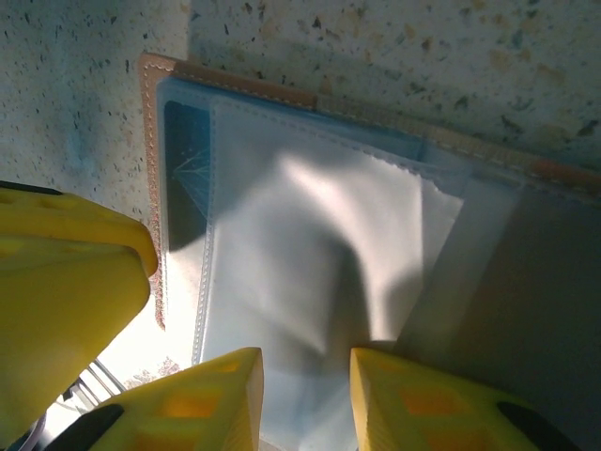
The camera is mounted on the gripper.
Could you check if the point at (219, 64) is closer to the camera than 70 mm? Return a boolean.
False
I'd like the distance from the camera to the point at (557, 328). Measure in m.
Roughly 0.063 m from the viewpoint.
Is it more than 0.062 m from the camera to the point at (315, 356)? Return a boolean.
True
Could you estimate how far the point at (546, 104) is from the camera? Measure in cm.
Roughly 5.8 cm from the viewpoint.
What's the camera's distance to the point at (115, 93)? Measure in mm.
Around 131 mm.
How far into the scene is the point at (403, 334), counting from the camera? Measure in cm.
Depth: 8.1 cm.
